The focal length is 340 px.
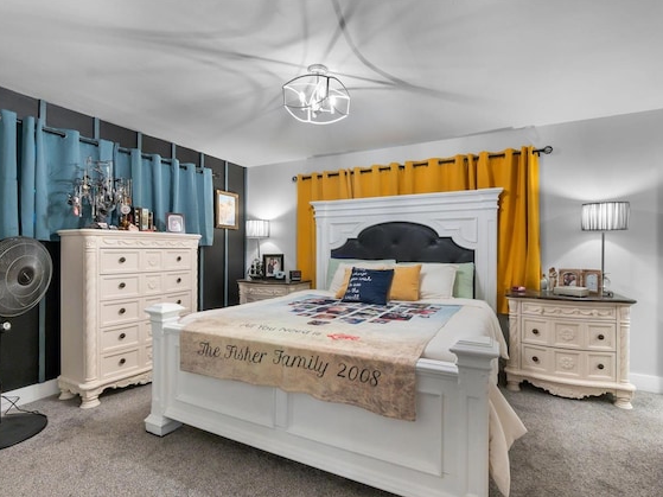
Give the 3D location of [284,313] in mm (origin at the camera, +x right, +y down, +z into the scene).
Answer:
(-328, 454, 2368)

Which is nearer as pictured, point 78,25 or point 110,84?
point 78,25

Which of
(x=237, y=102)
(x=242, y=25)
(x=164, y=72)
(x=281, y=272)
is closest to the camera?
(x=242, y=25)

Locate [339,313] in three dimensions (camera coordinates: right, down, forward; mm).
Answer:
(62, 462, 2393)

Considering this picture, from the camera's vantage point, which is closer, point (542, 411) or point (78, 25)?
point (78, 25)

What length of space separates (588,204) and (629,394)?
1.48 meters

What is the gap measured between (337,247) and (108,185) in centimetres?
226

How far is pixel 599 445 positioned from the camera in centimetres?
196

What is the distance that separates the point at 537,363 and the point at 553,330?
1.00 ft

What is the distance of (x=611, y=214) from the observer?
2.60 meters

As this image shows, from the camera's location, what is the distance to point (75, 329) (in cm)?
272

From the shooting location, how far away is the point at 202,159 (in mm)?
4192

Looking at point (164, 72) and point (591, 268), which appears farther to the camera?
point (591, 268)

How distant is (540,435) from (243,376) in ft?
6.15

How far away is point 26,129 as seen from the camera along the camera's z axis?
8.67 ft

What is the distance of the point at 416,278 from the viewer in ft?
9.87

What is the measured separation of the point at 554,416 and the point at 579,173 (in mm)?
2105

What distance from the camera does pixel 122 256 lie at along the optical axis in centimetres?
285

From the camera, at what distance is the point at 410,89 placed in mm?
2475

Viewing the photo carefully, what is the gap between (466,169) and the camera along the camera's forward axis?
3406 mm

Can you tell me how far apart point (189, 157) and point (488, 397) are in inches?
154

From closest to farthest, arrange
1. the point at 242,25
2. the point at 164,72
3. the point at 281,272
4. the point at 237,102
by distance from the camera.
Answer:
the point at 242,25
the point at 164,72
the point at 237,102
the point at 281,272

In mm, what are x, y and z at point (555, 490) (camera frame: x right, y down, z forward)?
(1093, 1177, 1600)
